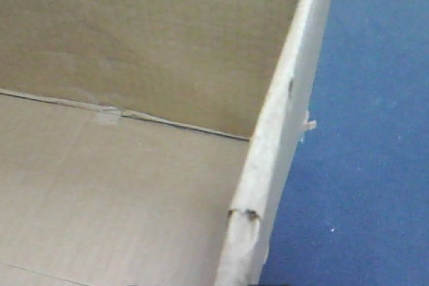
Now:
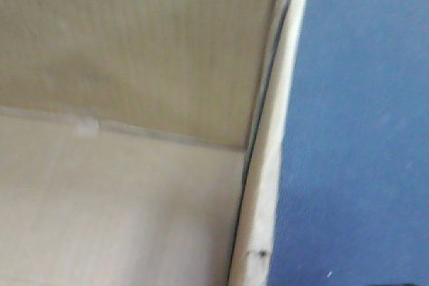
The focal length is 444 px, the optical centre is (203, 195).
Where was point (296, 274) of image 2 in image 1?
[332, 234]
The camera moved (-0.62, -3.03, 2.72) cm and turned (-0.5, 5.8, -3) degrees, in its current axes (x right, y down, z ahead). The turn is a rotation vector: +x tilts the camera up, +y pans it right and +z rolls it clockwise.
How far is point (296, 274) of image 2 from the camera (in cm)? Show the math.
Same point in image 1: (332, 234)
Lens distortion: small
With the camera's turn undone = (332, 234) rotated by (0.5, -5.8, 3) degrees = (282, 235)
Disparity in y = 235 − 274 = -39 px
Pixels from centre = 235 − 195 = 40 px
Depth = (focal length × move down − pixels from centre × move ahead) / disparity = (444 × (-3.03) − 40 × 2.72) / (-39) = (-1345.32 − 108.8) / (-39) = -1454.12 / (-39) = 37.3 cm
